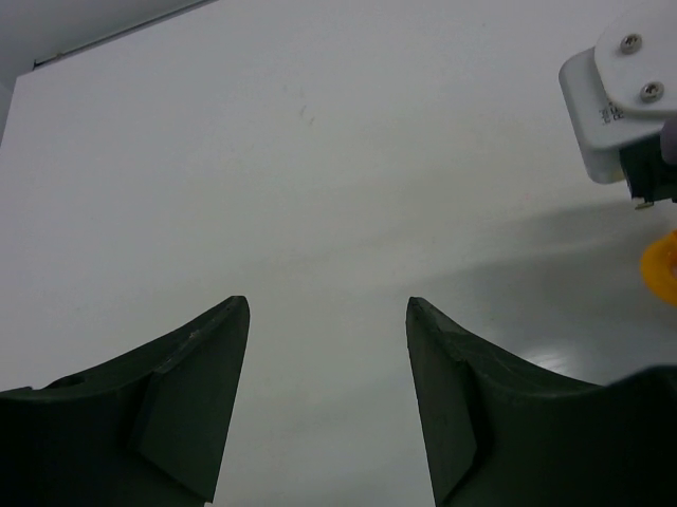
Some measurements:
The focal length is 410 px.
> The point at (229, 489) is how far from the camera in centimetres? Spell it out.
twenty-six centimetres
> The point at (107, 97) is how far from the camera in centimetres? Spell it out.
forty-six centimetres
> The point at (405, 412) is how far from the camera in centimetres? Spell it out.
twenty-five centimetres
